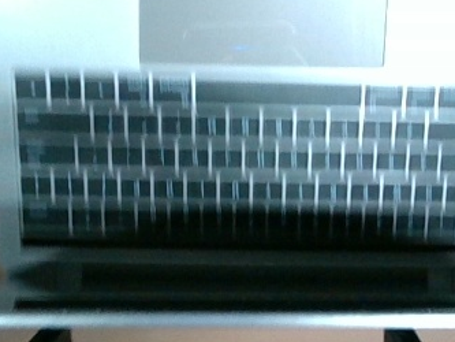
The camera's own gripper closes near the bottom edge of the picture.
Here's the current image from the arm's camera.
fingertips → the laptop seen at (254,85): 15.9 cm
distance, fingertips to the keyboard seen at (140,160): 15.8 cm
